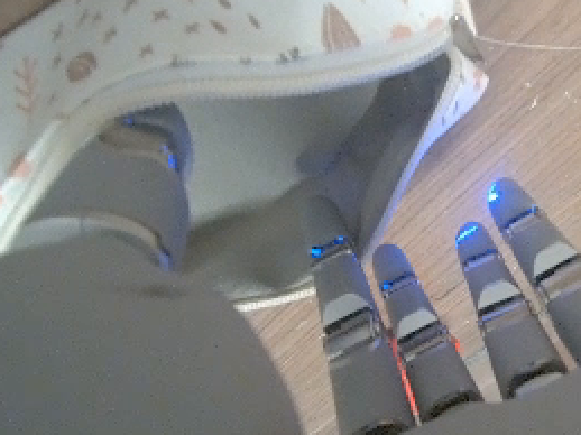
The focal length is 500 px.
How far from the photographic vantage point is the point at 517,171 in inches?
9.42

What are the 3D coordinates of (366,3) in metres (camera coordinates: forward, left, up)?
(0.123, -0.019, 0.045)

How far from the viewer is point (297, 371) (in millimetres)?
353

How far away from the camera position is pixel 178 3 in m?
0.127

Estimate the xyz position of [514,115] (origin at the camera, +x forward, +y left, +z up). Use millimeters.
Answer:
(210, -98, 42)

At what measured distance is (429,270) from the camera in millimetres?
292

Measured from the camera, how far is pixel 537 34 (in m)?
0.180

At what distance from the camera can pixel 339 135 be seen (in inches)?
6.73

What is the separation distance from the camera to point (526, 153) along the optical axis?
0.753 ft

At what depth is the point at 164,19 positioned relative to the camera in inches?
4.95

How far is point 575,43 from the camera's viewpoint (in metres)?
0.186
